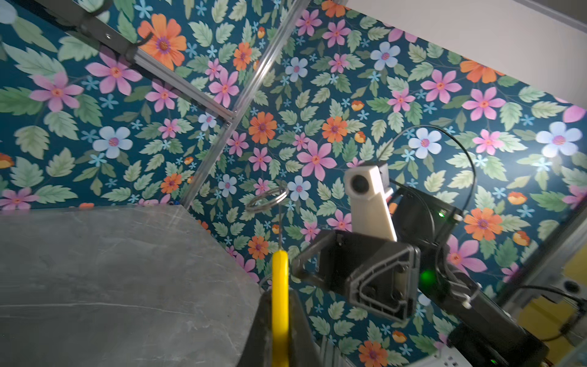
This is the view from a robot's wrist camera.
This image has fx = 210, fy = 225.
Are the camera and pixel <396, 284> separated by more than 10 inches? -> no
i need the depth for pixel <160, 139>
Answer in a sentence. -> Pixel <160, 139> sits about 25.4 inches away.
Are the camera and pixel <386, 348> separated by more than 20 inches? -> yes
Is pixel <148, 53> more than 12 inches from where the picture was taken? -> yes
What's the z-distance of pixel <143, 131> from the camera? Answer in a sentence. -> It's 23.1 inches away.
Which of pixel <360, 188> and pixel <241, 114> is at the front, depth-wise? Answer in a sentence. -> Pixel <360, 188> is closer.
